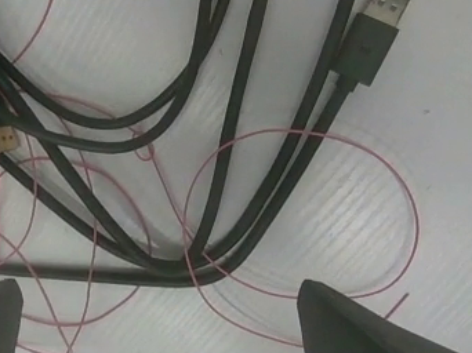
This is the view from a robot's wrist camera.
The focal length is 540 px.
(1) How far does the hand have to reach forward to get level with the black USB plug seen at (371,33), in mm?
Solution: Approx. 136 millimeters.
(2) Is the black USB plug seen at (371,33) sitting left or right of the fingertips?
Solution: Right.
